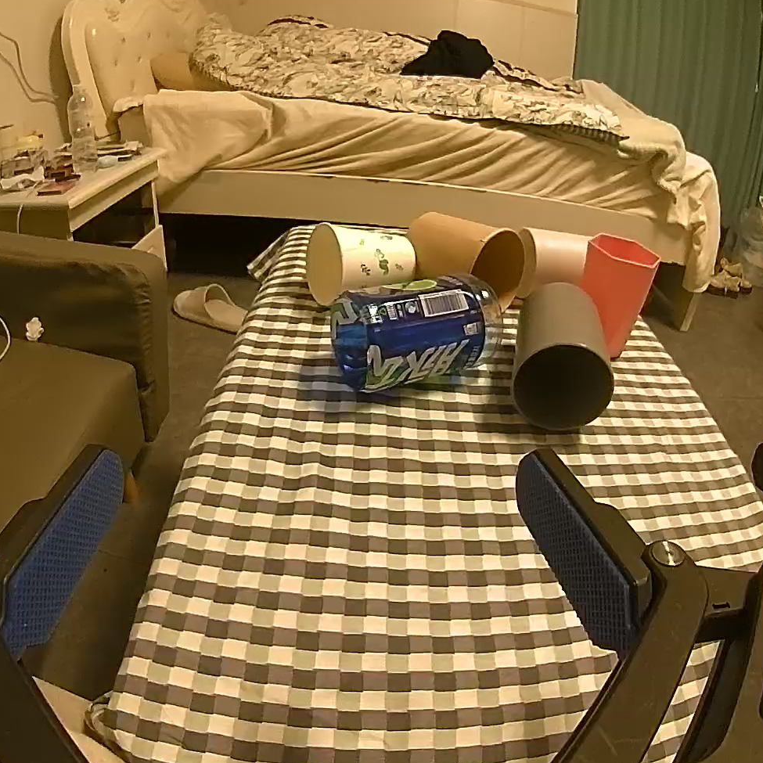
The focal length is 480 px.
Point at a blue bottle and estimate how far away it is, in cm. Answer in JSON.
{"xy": [420, 331], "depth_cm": 30.1}
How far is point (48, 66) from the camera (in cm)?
112.6
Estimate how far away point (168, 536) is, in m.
0.221
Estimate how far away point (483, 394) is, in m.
0.329
